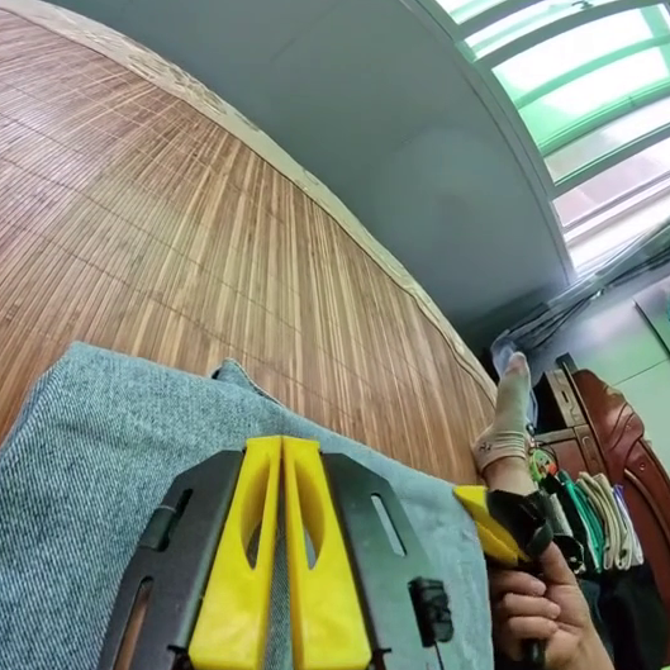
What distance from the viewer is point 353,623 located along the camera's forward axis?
0.055 m

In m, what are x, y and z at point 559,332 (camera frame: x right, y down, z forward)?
(1.182, -0.087, 1.758)

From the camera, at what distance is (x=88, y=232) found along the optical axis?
19.6 cm

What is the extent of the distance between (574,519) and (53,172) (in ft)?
4.366

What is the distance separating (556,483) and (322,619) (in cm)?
126.1

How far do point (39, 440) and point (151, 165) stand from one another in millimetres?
308

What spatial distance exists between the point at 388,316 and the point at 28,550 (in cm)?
55.8

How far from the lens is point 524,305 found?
1.826 meters

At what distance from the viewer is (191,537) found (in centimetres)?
6.9

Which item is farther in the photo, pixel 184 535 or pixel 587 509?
pixel 587 509

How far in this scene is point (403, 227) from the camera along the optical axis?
1457 millimetres

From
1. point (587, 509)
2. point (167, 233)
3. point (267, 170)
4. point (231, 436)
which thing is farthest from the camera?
point (587, 509)

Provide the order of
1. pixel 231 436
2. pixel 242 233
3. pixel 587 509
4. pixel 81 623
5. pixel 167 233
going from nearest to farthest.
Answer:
pixel 81 623, pixel 231 436, pixel 167 233, pixel 242 233, pixel 587 509

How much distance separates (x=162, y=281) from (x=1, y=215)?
0.113 m

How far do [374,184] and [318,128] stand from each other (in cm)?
28.6

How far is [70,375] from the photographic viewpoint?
0.097 meters

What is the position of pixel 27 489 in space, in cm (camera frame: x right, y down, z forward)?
(-8.1, 3.5, 6.5)

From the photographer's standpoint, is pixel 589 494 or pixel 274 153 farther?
pixel 589 494

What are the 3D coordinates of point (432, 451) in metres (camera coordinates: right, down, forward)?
(0.133, 0.146, 0.452)

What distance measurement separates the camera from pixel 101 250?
0.197 m

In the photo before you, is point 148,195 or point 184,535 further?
point 148,195

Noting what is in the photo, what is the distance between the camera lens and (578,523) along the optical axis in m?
0.867

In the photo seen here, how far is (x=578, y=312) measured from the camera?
170.4 cm
